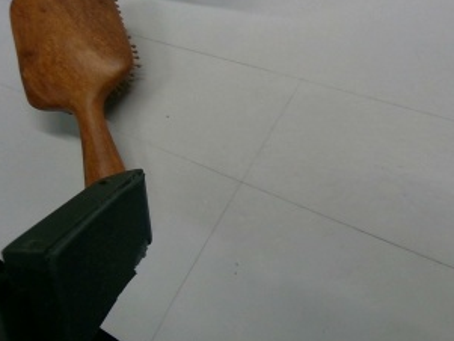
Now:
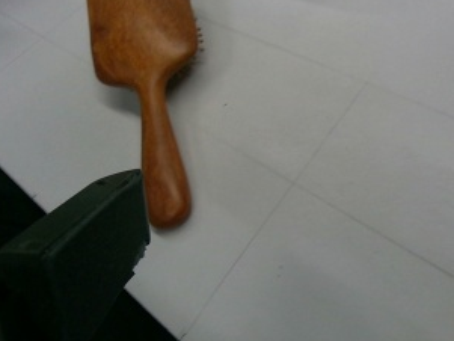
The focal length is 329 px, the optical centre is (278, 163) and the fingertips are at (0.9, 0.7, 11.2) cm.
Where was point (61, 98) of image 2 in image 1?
out of view
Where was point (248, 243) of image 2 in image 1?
[203, 246]
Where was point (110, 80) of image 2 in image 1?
[44, 104]
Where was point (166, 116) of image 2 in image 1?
[106, 133]
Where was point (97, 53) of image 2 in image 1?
[27, 79]
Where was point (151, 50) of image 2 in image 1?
[84, 70]
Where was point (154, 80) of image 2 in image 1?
[91, 99]
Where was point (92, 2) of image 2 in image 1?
[17, 28]
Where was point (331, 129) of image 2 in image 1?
[272, 126]
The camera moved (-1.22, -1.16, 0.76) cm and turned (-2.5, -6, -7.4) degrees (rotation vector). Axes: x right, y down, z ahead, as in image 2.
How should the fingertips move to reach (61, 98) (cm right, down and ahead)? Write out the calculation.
Match in image 1: out of view, so can't triangulate
Estimated depth ≈ 27.9 cm
Right of the camera ≈ -18.6 cm
Down from the camera ≈ -5.6 cm
From the fingertips = (right, down, depth) − fingertips = (-18.6, -5.6, 27.9) − (0.9, 0.7, 11.2) = (-19.5, -6.3, 16.7) cm
Would the fingertips close on that exact spot? no
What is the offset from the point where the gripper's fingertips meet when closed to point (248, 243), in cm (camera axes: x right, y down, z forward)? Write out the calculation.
Match in image 1: (203, 246)
Lens distortion: small
With the camera's turn undone = (203, 246) rotated by (2.5, 6, 7.4) degrees = (230, 222)
Shift in y = 222 − 243 = -21 px
Pixels from centre = 222 − 163 = 59 px
Depth = (focal length × move down − pixels from centre × move ahead) ÷ shift = (329 × (-1.16) − 59 × 0.76) ÷ (-21) = (-381.64 − 44.84) ÷ (-21) = -426.48 ÷ (-21) = 20.3 cm
Right of the camera = (x − centre x) × depth ÷ focal length = (248 − 278) × 20.3 ÷ 329 = -1.9 cm
Down from the camera = (y − centre y) × depth ÷ focal length = (243 − 163) × 20.3 ÷ 329 = 4.9 cm
From the fingertips = (right, down, depth) − fingertips = (-1.9, 4.9, 20.3) − (0.9, 0.7, 11.2) = (-2.8, 4.2, 9.1) cm
Would the fingertips close on that exact spot? no
